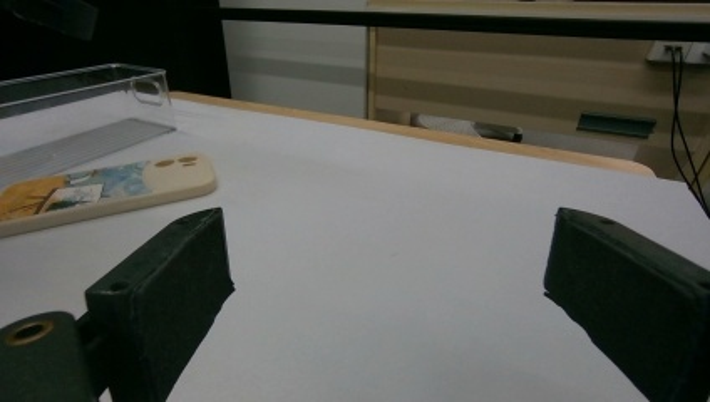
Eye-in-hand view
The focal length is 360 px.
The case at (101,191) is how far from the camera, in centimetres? Along the camera's viewing axis, the case at (101,191) is 30.4 cm out.
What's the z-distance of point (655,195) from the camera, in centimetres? Point (655,195) appears at a camera distance of 32.3 cm.
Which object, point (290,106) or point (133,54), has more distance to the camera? Ranking point (290,106) and point (133,54) by depth, the farther comes out as point (290,106).
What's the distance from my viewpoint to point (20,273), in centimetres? The camera sees point (20,273) at a depth of 23.4 cm.
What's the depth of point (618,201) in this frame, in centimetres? The estimated depth of point (618,201) from the camera is 31.3 cm.
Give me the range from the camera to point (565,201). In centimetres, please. The distance between the camera and point (565,201) comes out to 31.4 cm.
